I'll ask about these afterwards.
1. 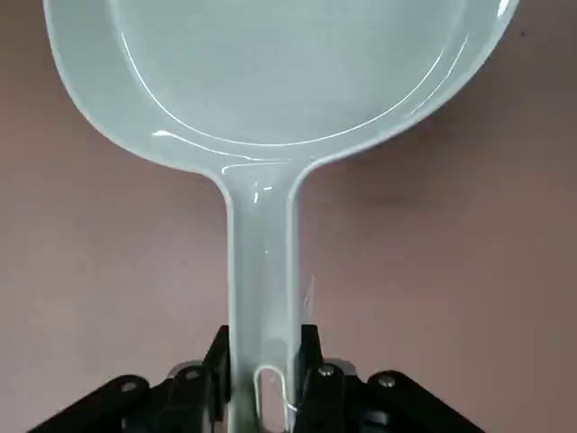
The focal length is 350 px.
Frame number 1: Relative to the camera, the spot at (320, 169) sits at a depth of 256 mm.
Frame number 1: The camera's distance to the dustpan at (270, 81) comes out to 180 mm.
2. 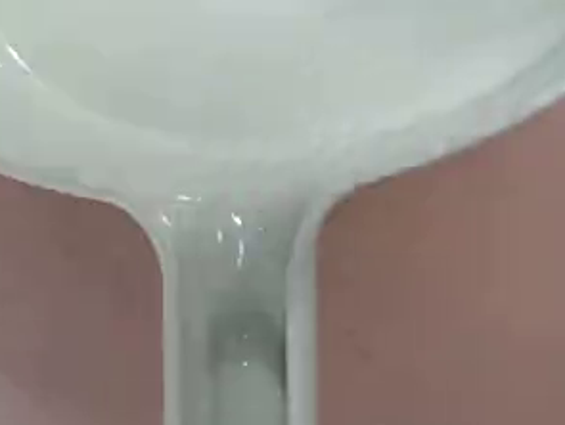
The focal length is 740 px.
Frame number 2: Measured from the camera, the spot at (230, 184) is 166 mm away.
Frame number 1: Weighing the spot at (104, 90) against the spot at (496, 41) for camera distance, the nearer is the spot at (496, 41).
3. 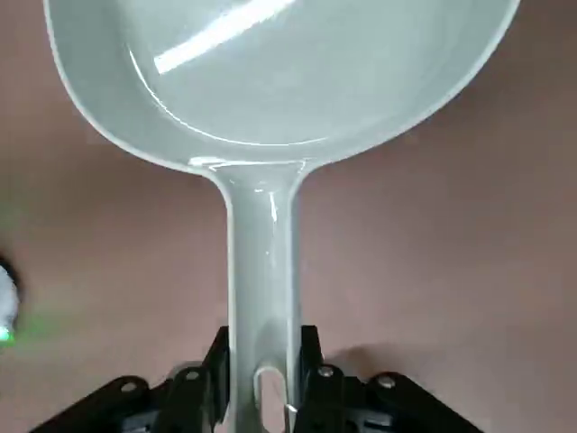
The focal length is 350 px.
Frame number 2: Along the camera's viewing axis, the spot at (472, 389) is 346 mm out.
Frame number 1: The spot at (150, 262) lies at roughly 287 mm from the camera.
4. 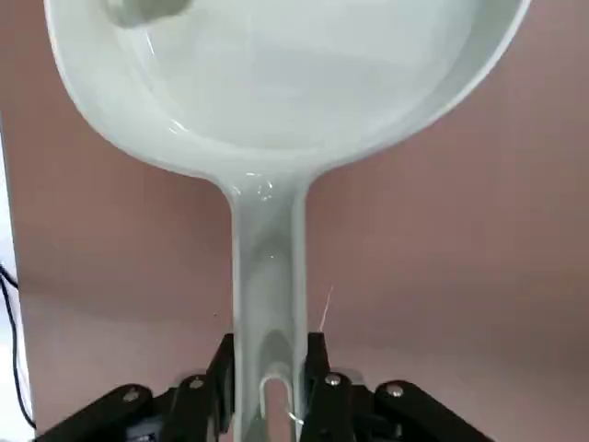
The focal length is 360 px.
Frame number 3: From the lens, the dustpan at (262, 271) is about 148 mm away.
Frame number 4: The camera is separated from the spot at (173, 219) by 452 mm.
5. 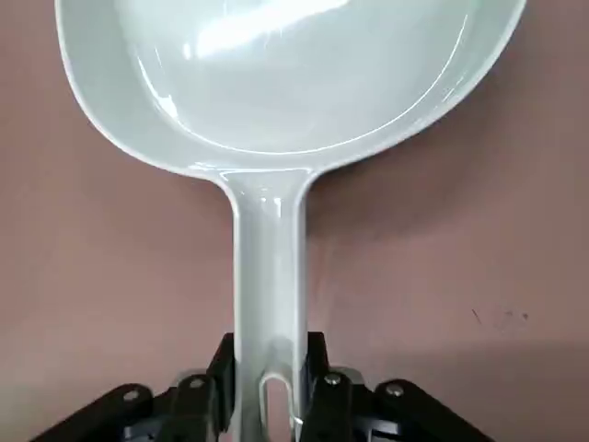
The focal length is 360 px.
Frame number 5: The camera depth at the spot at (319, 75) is 198 mm.
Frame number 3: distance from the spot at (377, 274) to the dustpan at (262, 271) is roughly 336 mm
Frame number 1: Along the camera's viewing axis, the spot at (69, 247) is 292 mm out.
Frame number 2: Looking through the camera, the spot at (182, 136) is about 203 mm away.
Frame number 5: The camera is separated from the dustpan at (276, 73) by 202 mm.
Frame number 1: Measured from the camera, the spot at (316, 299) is 278 mm away.
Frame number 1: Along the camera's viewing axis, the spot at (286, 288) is 135 mm out.
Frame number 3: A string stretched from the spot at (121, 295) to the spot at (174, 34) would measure 407 mm.
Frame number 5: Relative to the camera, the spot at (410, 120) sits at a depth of 165 mm.
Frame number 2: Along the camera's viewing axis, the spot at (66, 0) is 211 mm out.
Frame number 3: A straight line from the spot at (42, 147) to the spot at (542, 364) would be 723 mm long.
